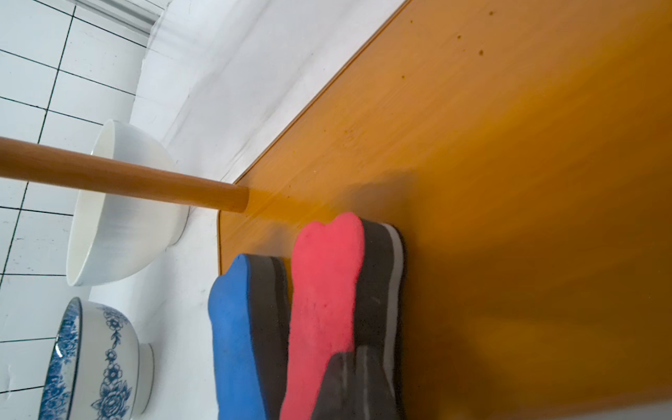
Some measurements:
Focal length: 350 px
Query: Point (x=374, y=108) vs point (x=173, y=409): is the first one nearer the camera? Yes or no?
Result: yes
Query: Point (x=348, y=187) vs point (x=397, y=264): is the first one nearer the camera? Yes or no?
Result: no
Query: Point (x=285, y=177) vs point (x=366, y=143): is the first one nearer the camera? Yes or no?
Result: no
